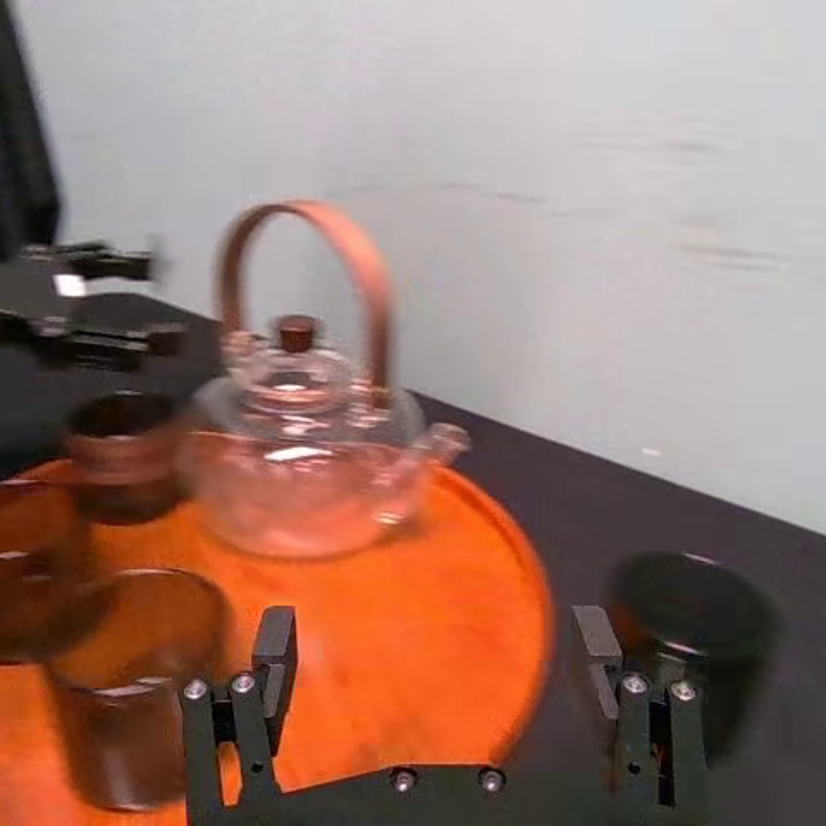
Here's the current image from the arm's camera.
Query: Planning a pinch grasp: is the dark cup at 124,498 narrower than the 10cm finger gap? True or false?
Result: True
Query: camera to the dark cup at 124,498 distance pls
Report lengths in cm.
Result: 39.3
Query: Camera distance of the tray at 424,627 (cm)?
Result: 33.1
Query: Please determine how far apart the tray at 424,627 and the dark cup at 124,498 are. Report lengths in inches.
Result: 7.6
